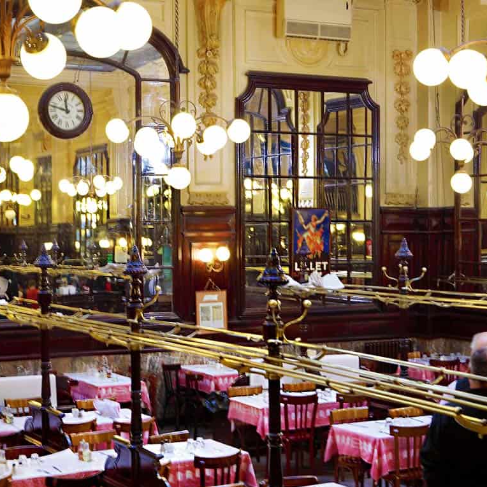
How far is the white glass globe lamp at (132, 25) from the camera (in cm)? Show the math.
Edge pixels: (133, 1), (133, 50)
Actual size: about 21.9 cm
Apparent size = 50 - 1 = 49 px
Focal length: about 960 px
Depth = focal length * actual size / apparent size = 960 * 21.9 / 49 = 429.1 cm
